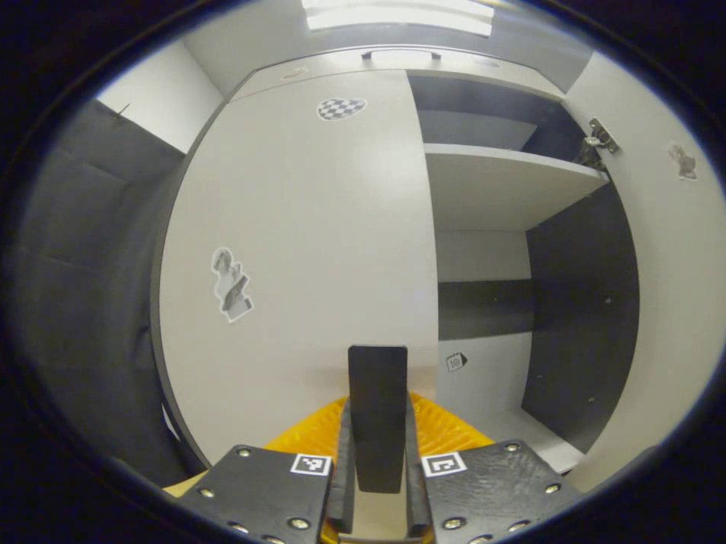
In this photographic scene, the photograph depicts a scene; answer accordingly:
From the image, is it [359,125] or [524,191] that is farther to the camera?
[524,191]

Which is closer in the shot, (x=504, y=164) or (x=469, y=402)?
(x=504, y=164)

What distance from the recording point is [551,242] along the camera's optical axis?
31.5 centimetres

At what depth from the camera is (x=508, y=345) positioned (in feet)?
1.264

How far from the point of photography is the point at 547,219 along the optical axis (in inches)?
12.43

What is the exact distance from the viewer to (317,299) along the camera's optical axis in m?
0.162

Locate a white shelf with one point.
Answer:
(498, 181)

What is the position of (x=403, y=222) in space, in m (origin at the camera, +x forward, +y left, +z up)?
(0.162, -0.028, 0.039)

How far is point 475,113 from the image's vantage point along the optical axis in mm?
269

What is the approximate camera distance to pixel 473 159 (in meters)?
0.182

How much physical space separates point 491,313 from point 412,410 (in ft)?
1.176

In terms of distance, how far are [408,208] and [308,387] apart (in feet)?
0.534

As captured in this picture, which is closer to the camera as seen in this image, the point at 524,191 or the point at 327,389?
the point at 327,389

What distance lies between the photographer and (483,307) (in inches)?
15.59

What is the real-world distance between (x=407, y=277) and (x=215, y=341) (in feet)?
0.543

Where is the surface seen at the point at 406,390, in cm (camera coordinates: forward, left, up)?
(11.2, -2.2, -7.1)

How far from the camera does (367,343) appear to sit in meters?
0.154

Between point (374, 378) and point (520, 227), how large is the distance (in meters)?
0.417
